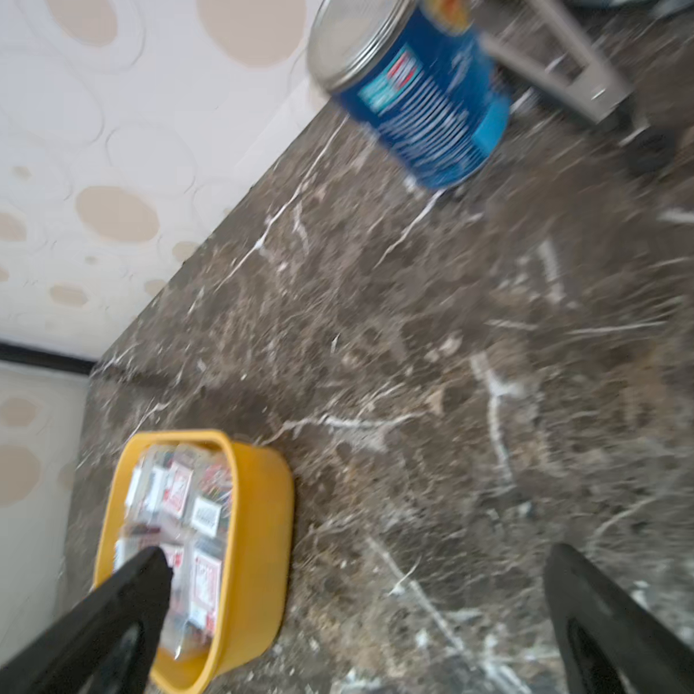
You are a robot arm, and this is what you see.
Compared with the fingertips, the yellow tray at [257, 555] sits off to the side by 7.3 cm left.
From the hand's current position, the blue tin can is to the right.
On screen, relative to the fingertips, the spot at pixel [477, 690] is lower.
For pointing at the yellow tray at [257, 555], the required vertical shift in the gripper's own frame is down.
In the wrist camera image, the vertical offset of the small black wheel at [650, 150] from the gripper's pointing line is 8.2 cm up.
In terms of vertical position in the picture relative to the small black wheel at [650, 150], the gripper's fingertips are further down.
